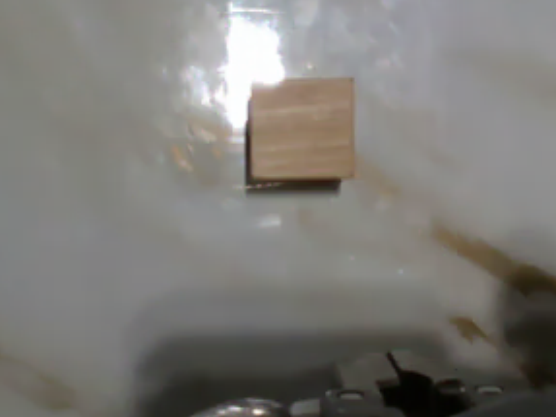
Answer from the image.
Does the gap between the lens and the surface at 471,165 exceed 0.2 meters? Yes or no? yes
